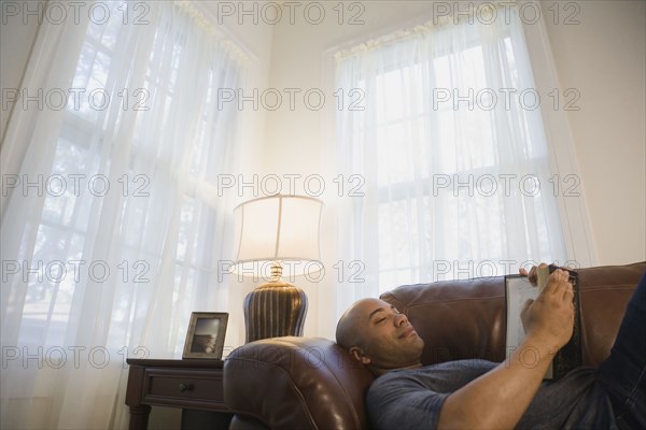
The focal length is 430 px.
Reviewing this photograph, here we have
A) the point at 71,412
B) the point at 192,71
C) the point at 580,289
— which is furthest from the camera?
the point at 192,71

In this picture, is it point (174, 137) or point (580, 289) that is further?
point (174, 137)

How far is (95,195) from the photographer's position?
1724 millimetres

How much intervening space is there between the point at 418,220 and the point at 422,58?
988 mm

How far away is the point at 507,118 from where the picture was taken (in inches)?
83.0

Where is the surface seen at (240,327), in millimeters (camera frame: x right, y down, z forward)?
(-468, 640, 2420)

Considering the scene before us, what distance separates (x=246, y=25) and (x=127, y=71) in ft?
4.26

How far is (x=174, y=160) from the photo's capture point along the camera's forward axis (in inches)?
84.2

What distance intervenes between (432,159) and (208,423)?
1.64m

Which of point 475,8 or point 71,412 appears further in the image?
point 475,8

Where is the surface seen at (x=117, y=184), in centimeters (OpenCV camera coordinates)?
(-86, -13, 179)

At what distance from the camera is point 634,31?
2.03 metres

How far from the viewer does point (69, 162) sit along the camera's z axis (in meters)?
1.68

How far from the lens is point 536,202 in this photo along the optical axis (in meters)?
1.95

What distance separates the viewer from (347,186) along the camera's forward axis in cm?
244

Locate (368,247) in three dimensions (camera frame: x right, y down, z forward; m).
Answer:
(0.24, 0.17, 2.24)

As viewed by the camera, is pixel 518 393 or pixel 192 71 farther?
pixel 192 71

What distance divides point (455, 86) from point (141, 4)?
1.67 m

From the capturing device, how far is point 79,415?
1.53m

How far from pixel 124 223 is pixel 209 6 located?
5.06 feet

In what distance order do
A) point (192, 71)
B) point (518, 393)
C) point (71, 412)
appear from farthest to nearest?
point (192, 71) > point (71, 412) > point (518, 393)

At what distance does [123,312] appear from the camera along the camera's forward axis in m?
1.79

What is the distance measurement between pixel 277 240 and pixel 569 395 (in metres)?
1.26
